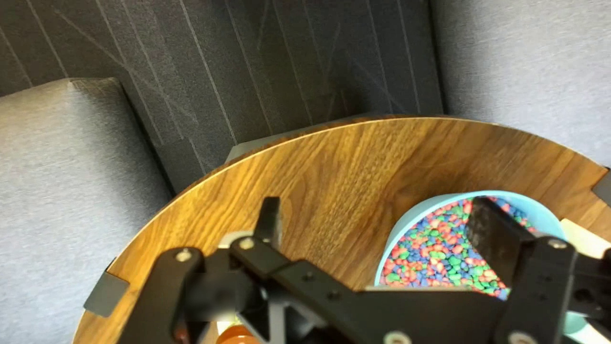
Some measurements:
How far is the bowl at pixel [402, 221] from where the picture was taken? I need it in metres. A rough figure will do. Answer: 0.33
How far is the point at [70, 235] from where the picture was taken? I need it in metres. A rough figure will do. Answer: 1.01
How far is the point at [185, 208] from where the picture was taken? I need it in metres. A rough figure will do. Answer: 0.33
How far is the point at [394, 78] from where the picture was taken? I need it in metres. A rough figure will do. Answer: 1.30
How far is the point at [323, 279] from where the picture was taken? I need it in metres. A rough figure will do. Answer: 0.09
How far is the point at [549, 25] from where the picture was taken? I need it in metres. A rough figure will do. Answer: 0.88
